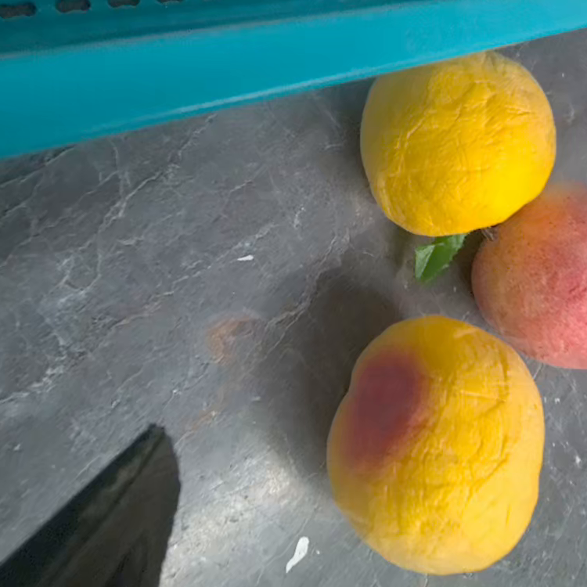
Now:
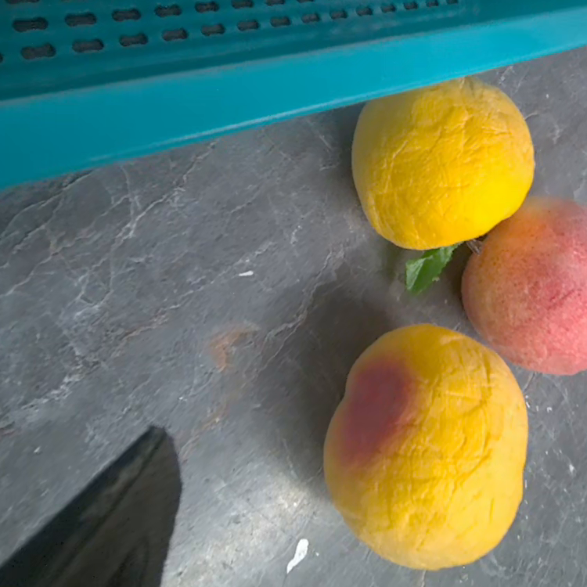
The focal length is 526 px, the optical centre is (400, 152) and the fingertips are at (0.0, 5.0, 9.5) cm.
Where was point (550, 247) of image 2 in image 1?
[570, 236]
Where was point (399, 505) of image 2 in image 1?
[410, 512]
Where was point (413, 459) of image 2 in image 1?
[425, 463]
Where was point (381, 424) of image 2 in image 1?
[391, 424]
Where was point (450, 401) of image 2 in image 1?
[466, 401]
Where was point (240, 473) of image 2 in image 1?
[238, 470]
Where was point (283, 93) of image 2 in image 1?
[292, 62]
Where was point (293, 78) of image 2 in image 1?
[303, 45]
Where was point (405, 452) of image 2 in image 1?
[417, 456]
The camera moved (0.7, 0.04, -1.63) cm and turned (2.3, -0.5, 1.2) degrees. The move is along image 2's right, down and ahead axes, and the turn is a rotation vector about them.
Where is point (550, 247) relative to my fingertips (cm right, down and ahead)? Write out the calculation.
Same point in image 1: (570, 236)
Lens distortion: small
Corrected for the turn = (570, 236) rotated by (-2.3, 0.5, -1.2) degrees = (578, 254)
Shift in x = 578 - 550 = 28 px
Pixels from centre = 578 - 400 = 178 px
Depth = (focal length * move right - pixels from centre * move ahead) / shift = (526 * 0.7 - 178 * (-1.63)) / 28 = (368.2 - (-290.14)) / 28 = 658.34 / 28 = 23.5 cm
Right of the camera ~ 6.7 cm
Down from the camera ~ 4.0 cm
Offset = (right, down, depth) - fingertips = (6.7, 4.0, 23.5) - (0.0, 5.0, 9.5) = (6.7, -1.0, 14.0) cm
Would closing now pinch that exact spot? no
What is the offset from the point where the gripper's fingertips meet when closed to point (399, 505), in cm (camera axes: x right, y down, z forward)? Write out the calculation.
Same point in image 1: (410, 512)
Lens distortion: small
Corrected for the turn = (410, 512) rotated by (-2.3, 0.5, -1.2) degrees = (423, 544)
Shift in y = 544 - 505 = 39 px
Pixels from centre = 544 - 152 = 392 px
Depth = (focal length * move down - pixels from centre * move ahead) / shift = (526 * 0.04 - 392 * (-1.63)) / 39 = (21.04 - (-638.96)) / 39 = 660 / 39 = 16.9 cm
Right of the camera ~ 0.0 cm
Down from the camera ~ 10.7 cm
Offset = (right, down, depth) - fingertips = (0.0, 10.7, 16.9) - (0.0, 5.0, 9.5) = (0.0, 5.7, 7.4) cm
Would closing now pinch that exact spot? no
